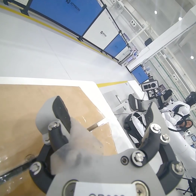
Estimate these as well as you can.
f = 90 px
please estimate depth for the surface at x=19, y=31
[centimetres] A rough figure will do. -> 120 centimetres
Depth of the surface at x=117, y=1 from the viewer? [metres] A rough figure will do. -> 4.64 metres
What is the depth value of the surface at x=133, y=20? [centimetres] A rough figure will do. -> 592 centimetres
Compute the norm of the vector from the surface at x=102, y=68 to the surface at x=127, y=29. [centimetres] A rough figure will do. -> 567 centimetres
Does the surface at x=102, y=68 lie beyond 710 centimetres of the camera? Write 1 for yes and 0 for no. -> 0
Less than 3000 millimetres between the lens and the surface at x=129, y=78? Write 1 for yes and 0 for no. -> 0
